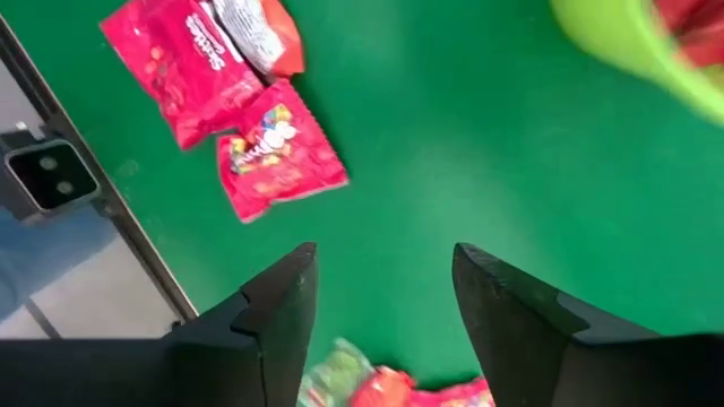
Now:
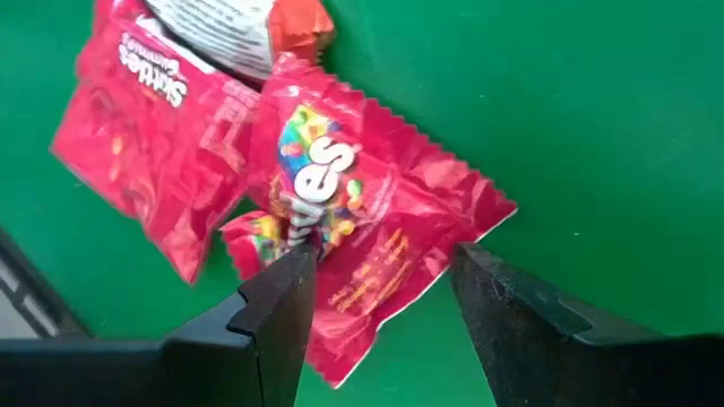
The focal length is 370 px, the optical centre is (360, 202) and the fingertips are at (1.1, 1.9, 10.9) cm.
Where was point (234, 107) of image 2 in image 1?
[246, 86]
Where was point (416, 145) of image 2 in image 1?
[320, 138]
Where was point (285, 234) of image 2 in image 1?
[247, 150]
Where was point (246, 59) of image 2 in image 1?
[257, 59]
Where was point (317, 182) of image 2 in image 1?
[275, 139]
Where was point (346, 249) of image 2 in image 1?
[271, 168]
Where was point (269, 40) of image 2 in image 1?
[274, 65]
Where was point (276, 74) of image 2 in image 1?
[275, 85]
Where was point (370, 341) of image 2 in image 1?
[265, 207]
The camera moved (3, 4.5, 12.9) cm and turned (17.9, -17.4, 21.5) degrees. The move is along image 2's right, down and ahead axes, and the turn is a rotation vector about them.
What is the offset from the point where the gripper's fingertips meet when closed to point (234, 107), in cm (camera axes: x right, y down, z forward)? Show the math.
In image 1: (246, 86)
Lens distortion: small
With the camera's turn undone = (246, 86) rotated by (-17.9, 17.4, -21.5) degrees = (351, 231)
Shift in y = 231 − 107 = 124 px
Pixels from centre = 231 − 202 = 29 px
Depth = (focal length × move down − pixels from centre × move ahead) ÷ shift = (370 × 4.5 − 29 × 12.9) ÷ 124 = (1665 − 374.1) ÷ 124 = 1290.9 ÷ 124 = 10.4 cm
Right of the camera = (x − centre x) × depth ÷ focal length = (234 − 360) × 10.4 ÷ 370 = -3.5 cm
Down from the camera = (y − centre y) × depth ÷ focal length = (107 − 202) × 10.4 ÷ 370 = -2.7 cm
From the fingertips = (right, down, depth) − fingertips = (-3.5, -2.7, 10.4) − (1.1, 1.9, 10.9) = (-4.6, -4.6, -0.5) cm
Would closing now pinch that exact spot? no
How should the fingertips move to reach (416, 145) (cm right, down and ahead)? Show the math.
In image 1: (320, 138)
Lens distortion: small
With the camera's turn undone = (320, 138) rotated by (-17.9, 17.4, -21.5) degrees = (433, 251)
Shift in y = 251 − 145 = 106 px
Pixels from centre = 251 − 202 = 49 px
Depth = (focal length × move down − pixels from centre × move ahead) ÷ shift = (370 × 4.5 − 49 × 12.9) ÷ 106 = (1665 − 632.1) ÷ 106 = 1032.9 ÷ 106 = 9.7 cm
Right of the camera = (x − centre x) × depth ÷ focal length = (416 − 360) × 9.7 ÷ 370 = 1.5 cm
Down from the camera = (y − centre y) × depth ÷ focal length = (145 − 202) × 9.7 ÷ 370 = -1.5 cm
From the fingertips = (right, down, depth) − fingertips = (1.5, -1.5, 9.7) − (1.1, 1.9, 10.9) = (0.4, -3.4, -1.2) cm
Would closing now pinch that exact spot? no
